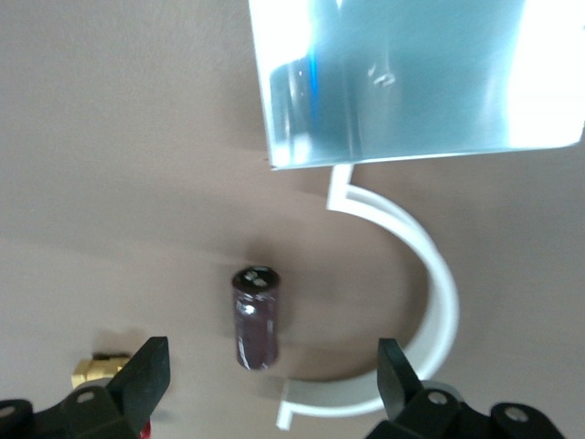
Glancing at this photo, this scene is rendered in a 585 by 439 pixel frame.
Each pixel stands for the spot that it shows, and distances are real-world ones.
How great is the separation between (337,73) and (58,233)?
0.20m

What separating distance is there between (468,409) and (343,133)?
11.2 centimetres

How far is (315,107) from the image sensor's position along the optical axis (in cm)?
15.3

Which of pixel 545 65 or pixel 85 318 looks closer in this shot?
pixel 545 65

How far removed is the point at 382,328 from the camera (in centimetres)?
24.2

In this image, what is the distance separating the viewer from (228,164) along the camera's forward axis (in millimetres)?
204

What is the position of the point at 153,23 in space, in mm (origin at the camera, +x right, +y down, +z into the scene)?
(-72, -101, 178)

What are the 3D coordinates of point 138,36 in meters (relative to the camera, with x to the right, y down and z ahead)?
(-0.081, -0.096, 0.180)

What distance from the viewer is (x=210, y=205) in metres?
0.21

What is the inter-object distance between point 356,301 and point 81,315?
0.20 meters

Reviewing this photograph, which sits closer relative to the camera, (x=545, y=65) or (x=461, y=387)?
(x=545, y=65)

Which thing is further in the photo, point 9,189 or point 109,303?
point 109,303

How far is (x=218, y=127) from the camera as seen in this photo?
196mm

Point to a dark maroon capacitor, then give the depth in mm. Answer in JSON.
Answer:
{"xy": [256, 315], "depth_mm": 215}

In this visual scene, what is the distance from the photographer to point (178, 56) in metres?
0.18

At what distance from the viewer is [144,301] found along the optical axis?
0.25 m

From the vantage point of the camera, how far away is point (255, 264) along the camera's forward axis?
0.23m

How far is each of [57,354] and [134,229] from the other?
0.456 feet
